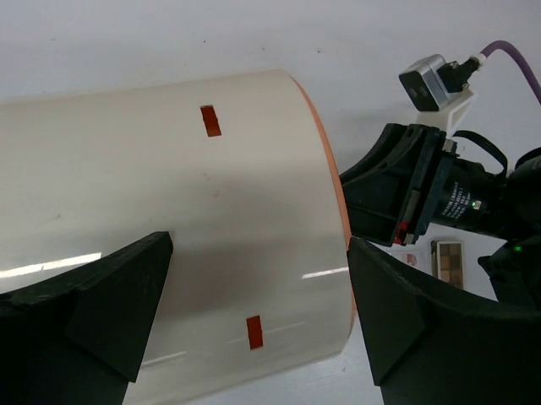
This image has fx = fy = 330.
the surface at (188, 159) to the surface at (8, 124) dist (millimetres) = 81
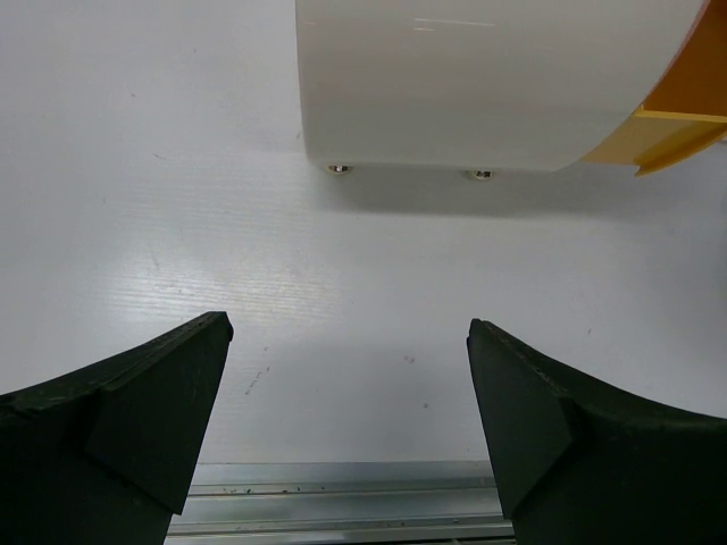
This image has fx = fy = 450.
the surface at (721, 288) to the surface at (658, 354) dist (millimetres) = 92
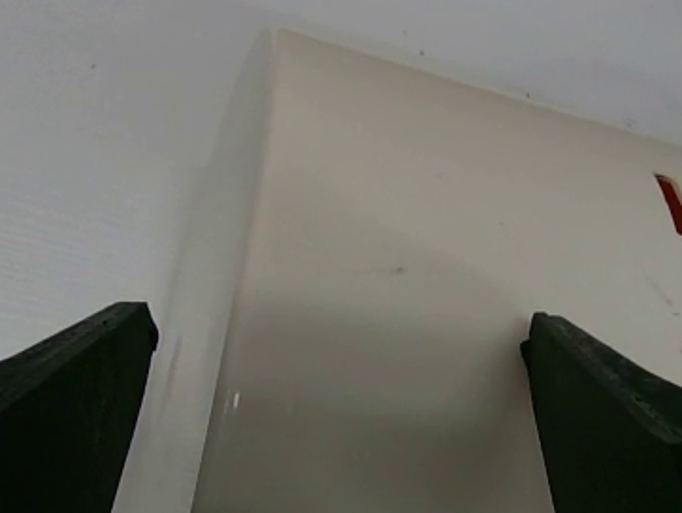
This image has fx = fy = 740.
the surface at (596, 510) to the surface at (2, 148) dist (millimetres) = 344
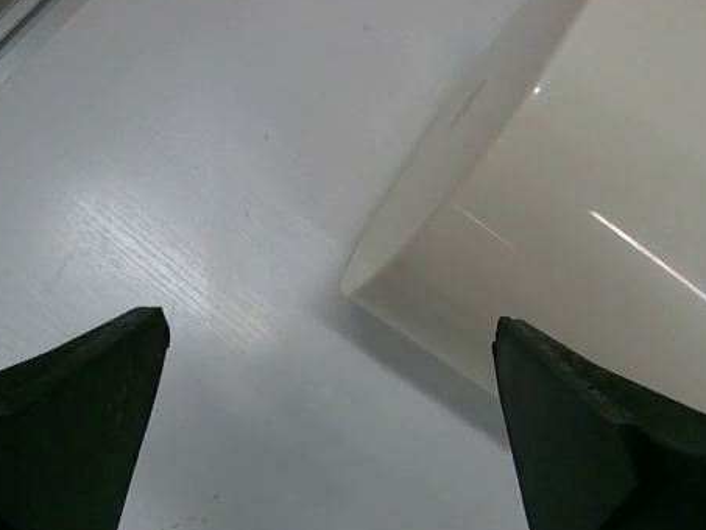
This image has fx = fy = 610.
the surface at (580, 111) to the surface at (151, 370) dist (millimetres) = 153
